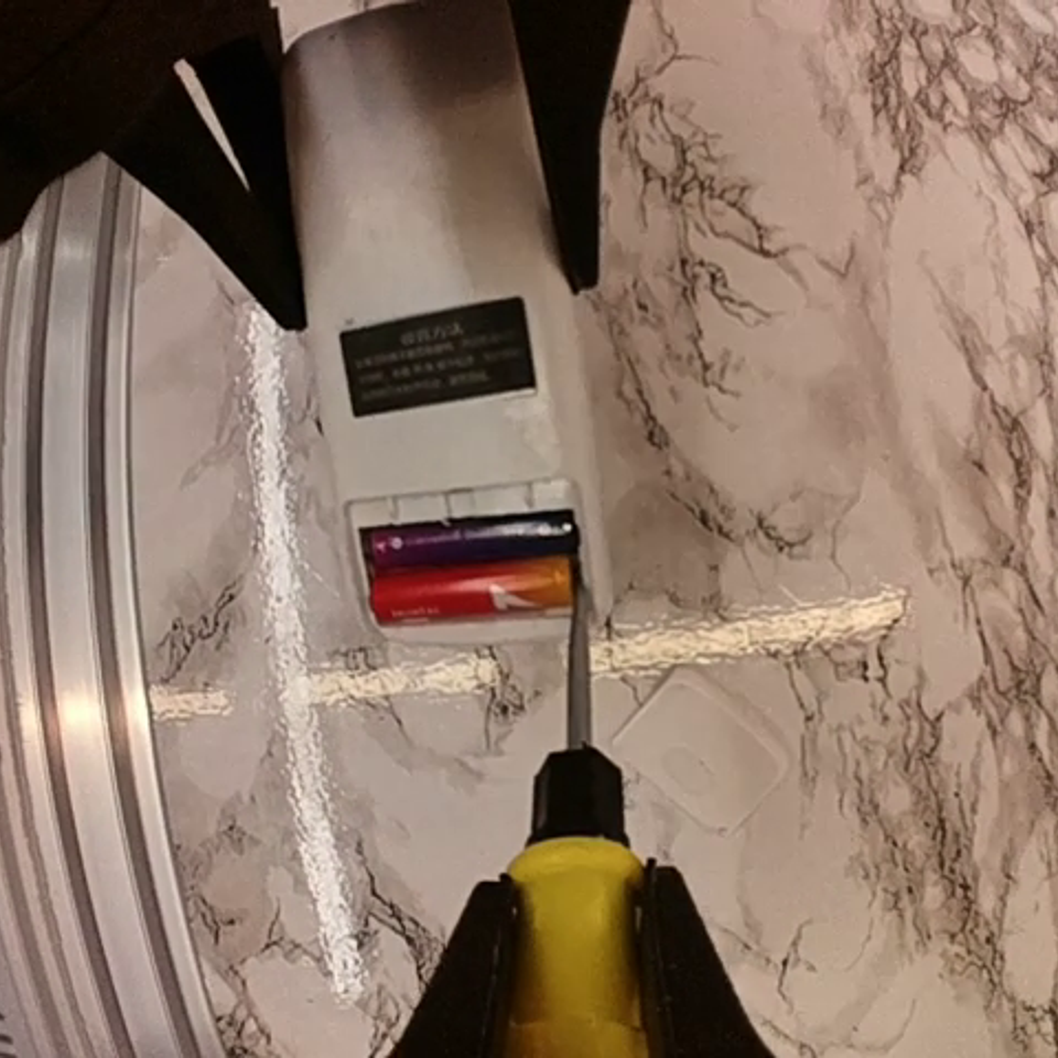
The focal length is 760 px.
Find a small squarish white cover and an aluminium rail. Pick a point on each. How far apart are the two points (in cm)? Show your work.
Small squarish white cover: at (697, 750), depth: about 22.4 cm
Aluminium rail: at (40, 662), depth: about 22.2 cm
Gap across the image: about 22.4 cm
Depth gap = 22.4 - 22.2 = 0.2 cm
Total distance = sqrt(gap across the image^2 + depth gap^2) = sqrt(22.4^2 + 0.2^2) = 22.4 cm
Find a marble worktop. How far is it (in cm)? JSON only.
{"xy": [1010, 439], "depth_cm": 24.2}
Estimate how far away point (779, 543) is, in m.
0.234
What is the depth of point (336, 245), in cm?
13.4
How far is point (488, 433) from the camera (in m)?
0.139
